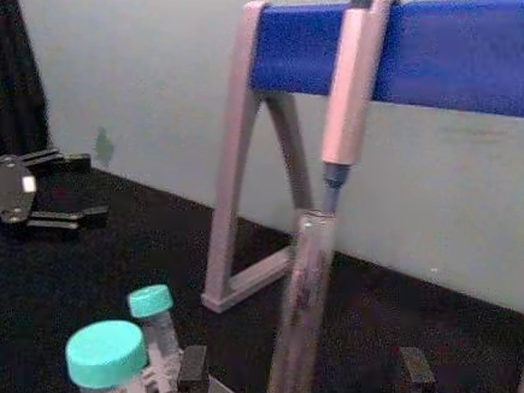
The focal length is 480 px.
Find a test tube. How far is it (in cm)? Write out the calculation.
Location: (290, 374)
Edge pixels: (277, 333), (316, 340)
Apparent span = √((316 - 277)² + (340 - 333)²) = 40 px
Real span ≈ 1.7 cm
Depth = focal length · real span / apparent span = 480 · 1.7 / 40 = 20.4 cm
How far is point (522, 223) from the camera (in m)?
0.416
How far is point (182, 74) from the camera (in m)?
0.659
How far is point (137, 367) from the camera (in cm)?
21.6
